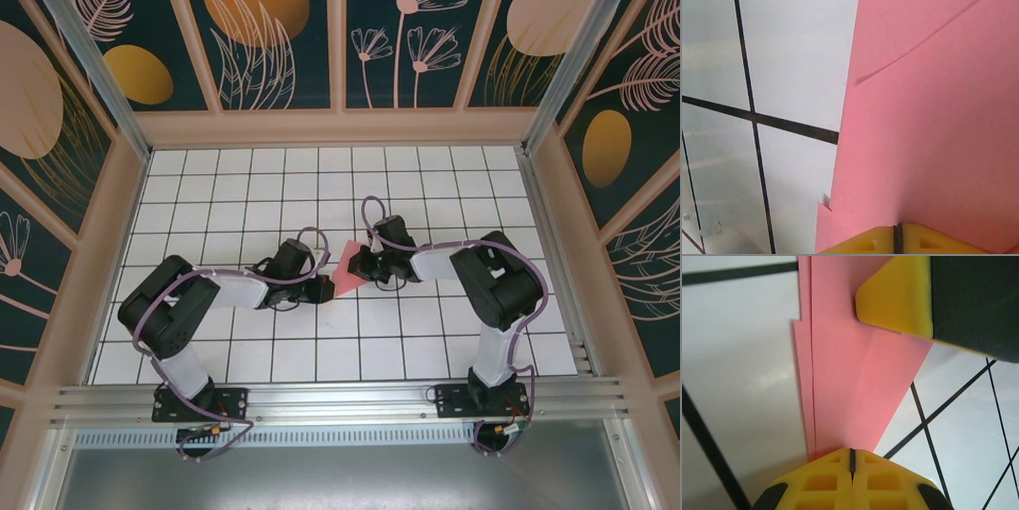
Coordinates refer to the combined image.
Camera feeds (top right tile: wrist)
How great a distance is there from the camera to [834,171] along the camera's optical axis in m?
0.12

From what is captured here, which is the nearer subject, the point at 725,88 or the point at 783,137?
the point at 783,137

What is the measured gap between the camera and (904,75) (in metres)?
0.08

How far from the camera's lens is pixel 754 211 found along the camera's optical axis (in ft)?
0.56

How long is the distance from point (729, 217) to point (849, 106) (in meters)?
0.12

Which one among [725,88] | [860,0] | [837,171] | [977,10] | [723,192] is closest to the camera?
[977,10]

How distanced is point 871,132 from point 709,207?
0.506 feet

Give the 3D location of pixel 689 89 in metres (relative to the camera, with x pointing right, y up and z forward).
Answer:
(-0.083, 0.020, 0.204)

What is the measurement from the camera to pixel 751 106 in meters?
0.15

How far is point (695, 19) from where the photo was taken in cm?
17.5

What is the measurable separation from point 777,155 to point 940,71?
0.08 metres

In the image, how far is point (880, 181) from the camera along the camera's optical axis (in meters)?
0.10

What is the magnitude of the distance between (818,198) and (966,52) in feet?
0.24

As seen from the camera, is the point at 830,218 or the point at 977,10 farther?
the point at 830,218

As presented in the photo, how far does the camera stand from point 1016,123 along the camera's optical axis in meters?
0.07

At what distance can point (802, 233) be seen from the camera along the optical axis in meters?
0.14

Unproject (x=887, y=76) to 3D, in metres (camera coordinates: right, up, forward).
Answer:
(0.009, 0.012, 0.088)

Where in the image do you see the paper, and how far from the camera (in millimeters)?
(1015, 65), 63 millimeters
